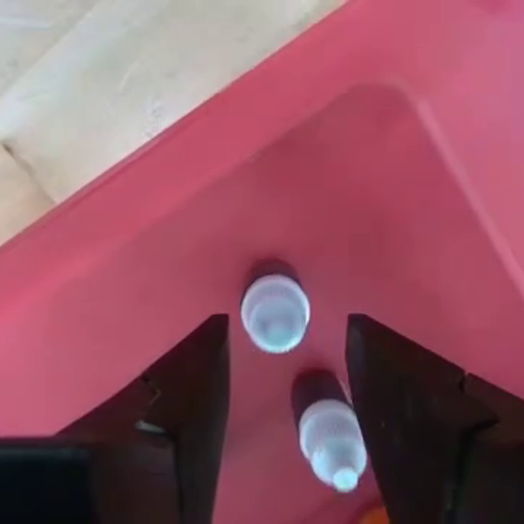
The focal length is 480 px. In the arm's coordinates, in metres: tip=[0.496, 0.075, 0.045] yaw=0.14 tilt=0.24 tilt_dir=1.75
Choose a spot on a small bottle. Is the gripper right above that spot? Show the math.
Small bottle: at (323, 414)
Where the gripper would land: (294, 327)
Error right in the picture: about 0.010 m
Error up in the picture: about -0.026 m
Picture right, in the arm's axes = (cos(yaw), sin(yaw)) = (cos(0.14), sin(0.14)) = (0.990, 0.140)
Picture up, in the arm's axes = (-sin(yaw), cos(yaw)) = (-0.140, 0.990)
Move = error right * picture right + error up * picture up = 0.010 * (0.990, 0.140) + (-0.026) * (-0.140, 0.990) = (0.014, -0.024) m
New position = tip + move = (0.496, 0.075) + (0.014, -0.024) = (0.510, 0.051) m
Distance to move = sqrt(0.014^2 + (-0.024)^2) = 0.028 m
Lined up (within 0.02 m)? 0.028 >= 0.02, so no
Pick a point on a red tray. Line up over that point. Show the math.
Red tray: at (424, 159)
Where the gripper would land: (294, 327)
Error right in the picture: about 0.044 m
Error up in the picture: about 0.045 m
Picture right, in the arm's axes = (cos(yaw), sin(yaw)) = (cos(0.14), sin(0.14)) = (0.990, 0.140)
Picture up, in the arm's axes = (-sin(yaw), cos(yaw)) = (-0.140, 0.990)
Move = error right * picture right + error up * picture up = 0.044 * (0.990, 0.140) + 0.045 * (-0.140, 0.990) = (0.037, 0.051) m
New position = tip + move = (0.496, 0.075) + (0.037, 0.051) = (0.533, 0.126) m
Distance to move = sqrt(0.037^2 + 0.051^2) = 0.063 m
Already lined up (within 0.02 m)? 0.063 >= 0.02, so no
